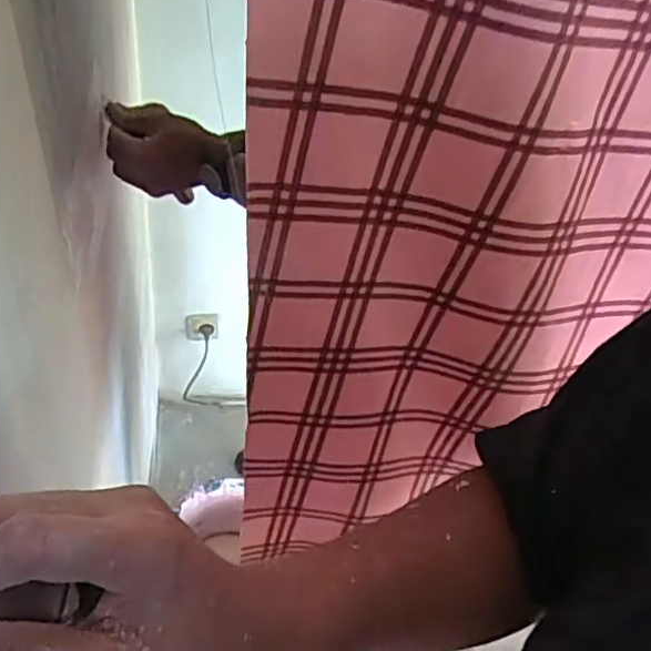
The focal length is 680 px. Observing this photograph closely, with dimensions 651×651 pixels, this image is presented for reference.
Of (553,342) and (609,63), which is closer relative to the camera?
(609,63)

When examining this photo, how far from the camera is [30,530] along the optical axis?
20.6cm

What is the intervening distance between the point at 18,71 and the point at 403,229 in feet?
0.88

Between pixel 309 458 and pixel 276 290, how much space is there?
15.2cm

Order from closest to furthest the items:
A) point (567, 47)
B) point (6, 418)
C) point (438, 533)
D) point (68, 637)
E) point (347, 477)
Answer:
1. point (68, 637)
2. point (567, 47)
3. point (438, 533)
4. point (6, 418)
5. point (347, 477)

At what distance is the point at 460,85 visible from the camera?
0.31 metres

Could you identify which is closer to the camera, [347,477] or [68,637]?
[68,637]

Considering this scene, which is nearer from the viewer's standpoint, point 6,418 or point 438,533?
point 438,533

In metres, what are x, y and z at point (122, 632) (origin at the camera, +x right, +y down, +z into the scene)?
(-0.071, 0.108, 0.236)

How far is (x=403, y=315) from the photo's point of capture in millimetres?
410

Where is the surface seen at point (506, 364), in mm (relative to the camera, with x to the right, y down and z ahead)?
(114, 25, 436)

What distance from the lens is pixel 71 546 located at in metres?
0.21

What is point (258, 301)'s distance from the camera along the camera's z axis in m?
0.38

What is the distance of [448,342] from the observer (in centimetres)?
42.5

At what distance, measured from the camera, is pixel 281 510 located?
51.4 centimetres

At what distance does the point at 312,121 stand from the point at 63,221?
1.046 feet

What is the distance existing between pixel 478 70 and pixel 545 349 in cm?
19.5

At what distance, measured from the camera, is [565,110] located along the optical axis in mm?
327

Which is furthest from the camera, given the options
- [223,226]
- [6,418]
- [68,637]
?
[223,226]

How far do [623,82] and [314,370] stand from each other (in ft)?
0.74

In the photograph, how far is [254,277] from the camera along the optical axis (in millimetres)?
369

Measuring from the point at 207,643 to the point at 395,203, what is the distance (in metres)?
0.22

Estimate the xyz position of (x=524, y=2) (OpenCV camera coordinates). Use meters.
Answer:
(0.081, -0.131, 0.286)
